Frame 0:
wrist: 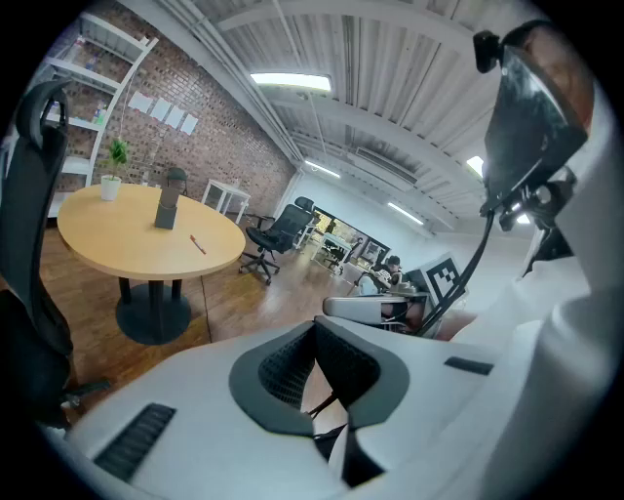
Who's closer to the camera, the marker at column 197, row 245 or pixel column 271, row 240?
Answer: the marker at column 197, row 245
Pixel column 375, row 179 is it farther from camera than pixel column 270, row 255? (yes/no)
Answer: yes
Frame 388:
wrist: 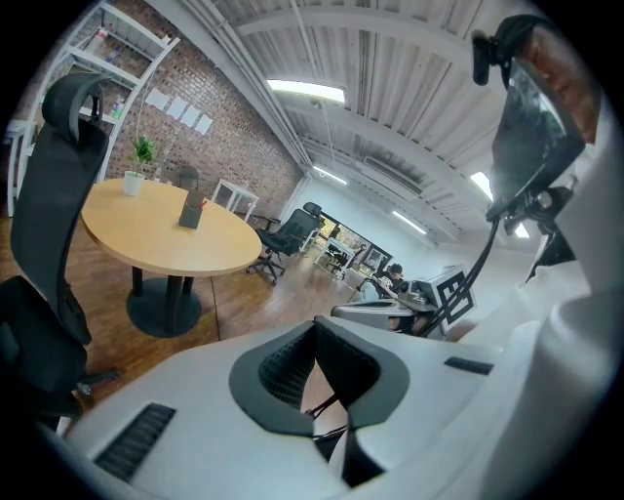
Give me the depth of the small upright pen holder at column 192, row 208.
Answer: around 0.55 metres
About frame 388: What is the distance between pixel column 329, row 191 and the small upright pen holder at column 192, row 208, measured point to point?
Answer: around 4.85 metres
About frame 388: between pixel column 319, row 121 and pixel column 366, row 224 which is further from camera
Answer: pixel column 366, row 224
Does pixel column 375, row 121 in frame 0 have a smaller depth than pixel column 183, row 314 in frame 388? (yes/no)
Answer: no
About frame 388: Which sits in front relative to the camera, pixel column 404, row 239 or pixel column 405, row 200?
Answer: pixel column 405, row 200
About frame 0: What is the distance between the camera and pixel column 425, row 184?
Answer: around 2.71 metres
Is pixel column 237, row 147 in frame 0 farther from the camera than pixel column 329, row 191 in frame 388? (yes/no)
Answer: no
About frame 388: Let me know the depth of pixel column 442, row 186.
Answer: around 2.19 metres
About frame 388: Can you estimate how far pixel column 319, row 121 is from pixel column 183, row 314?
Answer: around 3.84 metres
